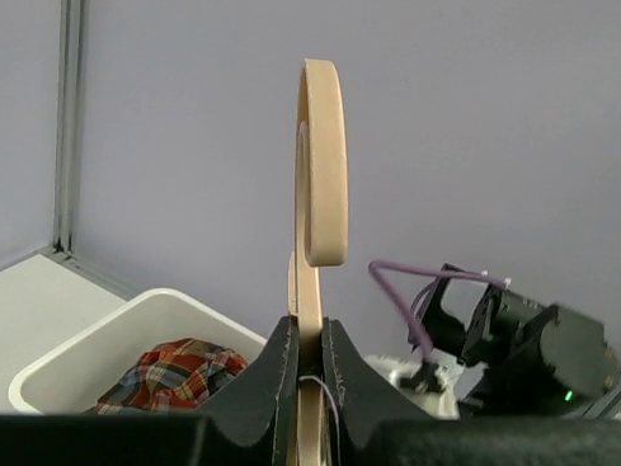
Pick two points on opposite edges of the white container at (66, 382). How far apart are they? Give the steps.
Physical span ≈ 27.4 cm
Edges: (11, 382), (226, 318)
Apparent span = √((226 - 11)² + (382 - 318)²) = 224 px
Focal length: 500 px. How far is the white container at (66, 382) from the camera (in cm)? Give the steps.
Distance from the camera = focal length · physical span / apparent span = 500 · 27.4 / 224 = 61.2 cm
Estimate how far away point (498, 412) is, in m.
0.37
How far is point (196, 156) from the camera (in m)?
0.84
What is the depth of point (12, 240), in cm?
91.7
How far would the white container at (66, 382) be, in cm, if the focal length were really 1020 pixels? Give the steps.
Distance from the camera = focal length · physical span / apparent span = 1020 · 27.4 / 224 = 124.8 cm
